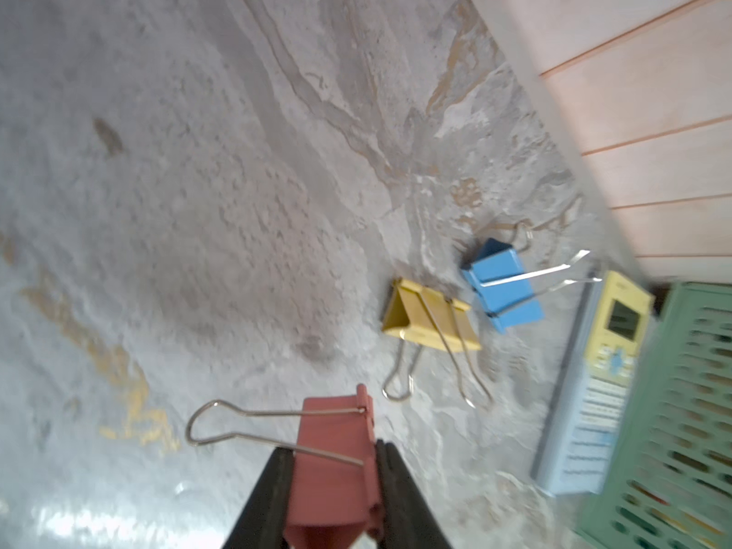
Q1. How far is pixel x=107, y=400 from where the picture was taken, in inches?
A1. Around 3.8 inches.

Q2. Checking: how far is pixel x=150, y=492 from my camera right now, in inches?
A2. The depth is 4.2 inches.

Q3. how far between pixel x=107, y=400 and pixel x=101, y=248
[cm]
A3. About 4.9 centimeters, straight-line.

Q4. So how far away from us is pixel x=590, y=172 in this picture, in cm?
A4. I'd say 26.6 centimeters.

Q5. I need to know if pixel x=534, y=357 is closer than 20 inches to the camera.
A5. yep

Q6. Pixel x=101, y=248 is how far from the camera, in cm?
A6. I'd say 9.2 centimeters.

